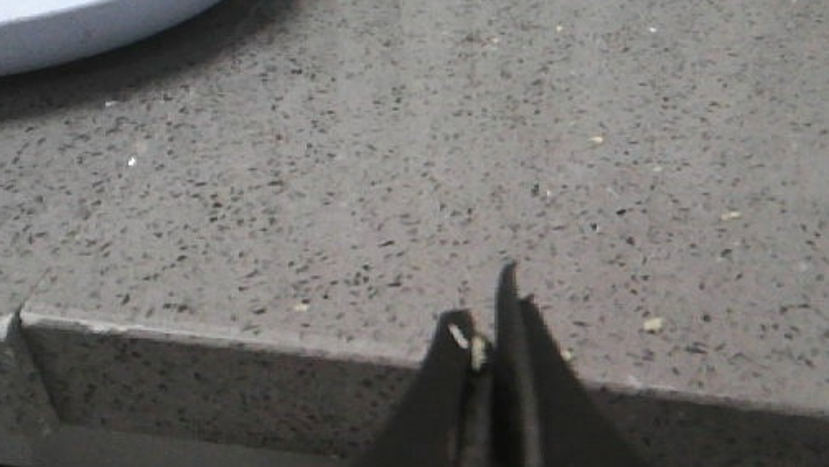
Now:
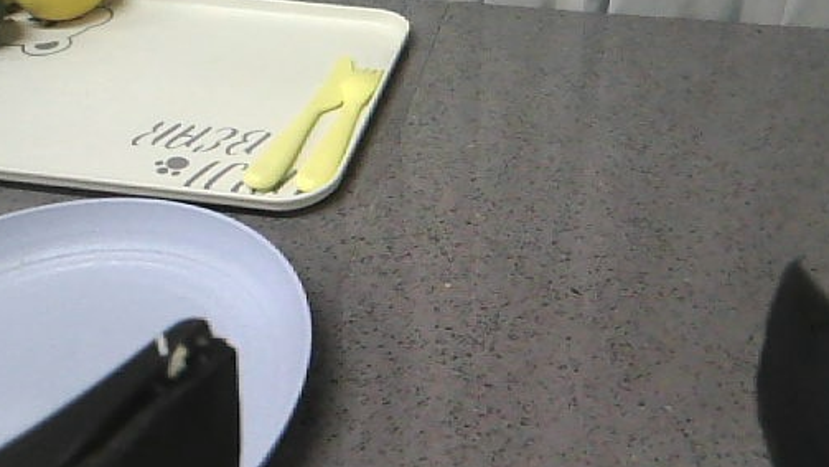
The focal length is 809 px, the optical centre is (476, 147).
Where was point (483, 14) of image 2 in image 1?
out of view
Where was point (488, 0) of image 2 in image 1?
out of view
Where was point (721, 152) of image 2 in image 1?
out of view
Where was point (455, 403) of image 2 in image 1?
out of view
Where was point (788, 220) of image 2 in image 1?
out of view
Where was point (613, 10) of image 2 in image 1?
out of view
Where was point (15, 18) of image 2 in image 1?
out of view
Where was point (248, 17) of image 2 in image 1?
out of view
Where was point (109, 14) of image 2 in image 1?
out of view
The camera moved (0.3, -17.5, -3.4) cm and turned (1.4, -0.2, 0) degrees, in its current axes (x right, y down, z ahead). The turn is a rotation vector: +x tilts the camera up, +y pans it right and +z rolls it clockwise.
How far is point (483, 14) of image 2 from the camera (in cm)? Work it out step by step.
Same point in image 1: out of view, so can't triangulate
Depth by eye ~ 70.7 cm
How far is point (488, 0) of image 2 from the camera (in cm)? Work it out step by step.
Same point in image 1: out of view, so can't triangulate
Depth by eye ~ 73.3 cm
